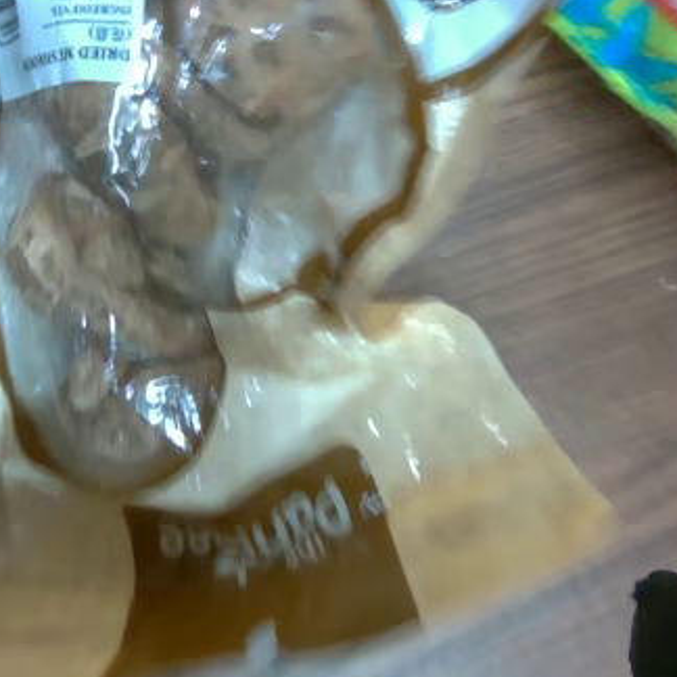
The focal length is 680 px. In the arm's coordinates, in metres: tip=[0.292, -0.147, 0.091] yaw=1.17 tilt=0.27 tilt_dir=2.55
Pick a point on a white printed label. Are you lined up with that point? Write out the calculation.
White printed label: pixel (61, 32)
Where the gripper would land: (250, 448)
Gap right in the image ≈ -0.040 m
Gap up in the image ≈ 0.091 m
Image right, in the arm's axes = (cos(yaw), sin(yaw)) = (cos(1.17), sin(1.17)) = (0.390, 0.921)
Image up, in the arm's axes = (-sin(yaw), cos(yaw)) = (-0.921, 0.390)
Move = gap right × image right + gap up × image up = -0.040 × (0.390, 0.921) + 0.091 × (-0.921, 0.390) = (-0.099, -0.001) m
New position = tip + move = (0.292, -0.147) + (-0.099, -0.001) = (0.193, -0.148) m
Length of the move = √((-0.099)² + (-0.001)²) = 0.099 m
Lined up (within 0.02 m)? 0.099 ≥ 0.02, so no
